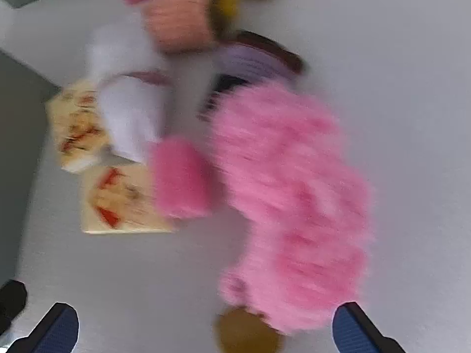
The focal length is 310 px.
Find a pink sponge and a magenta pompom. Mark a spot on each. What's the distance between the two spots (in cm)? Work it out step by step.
Pink sponge: pixel (180, 170), depth: about 16.4 cm
Magenta pompom: pixel (276, 141), depth: about 14.1 cm
Offset in the image plane: about 4.9 cm
Depth offset = 16.4 - 14.1 = 2.3 cm
Straight-line distance = sqrt(offset in the image plane^2 + depth offset^2) = sqrt(4.9^2 + 2.3^2) = 5.4 cm
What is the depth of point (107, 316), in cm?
24.4
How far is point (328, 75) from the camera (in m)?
0.21
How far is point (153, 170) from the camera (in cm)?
16.7
